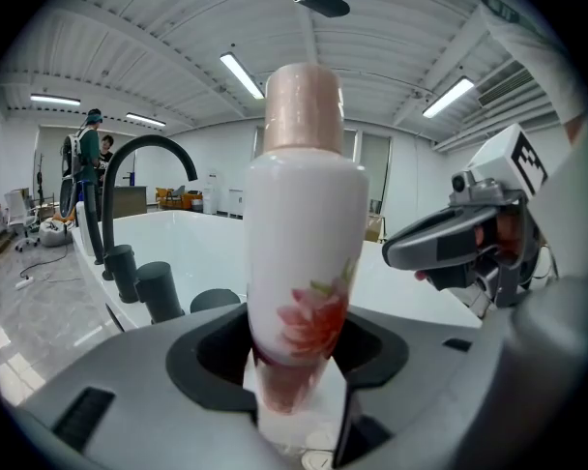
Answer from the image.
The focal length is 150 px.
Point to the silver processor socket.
no silver processor socket in view
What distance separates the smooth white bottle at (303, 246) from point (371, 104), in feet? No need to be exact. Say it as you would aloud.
thirteen feet
